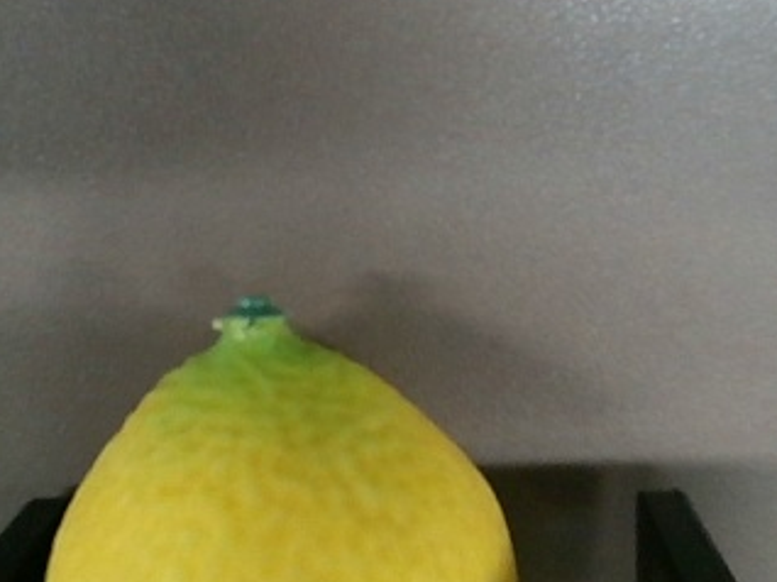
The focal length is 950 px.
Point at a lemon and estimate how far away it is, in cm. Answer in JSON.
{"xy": [284, 563], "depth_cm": 9.5}
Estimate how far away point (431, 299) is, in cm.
14.3
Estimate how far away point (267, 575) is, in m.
0.094
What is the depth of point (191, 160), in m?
0.138
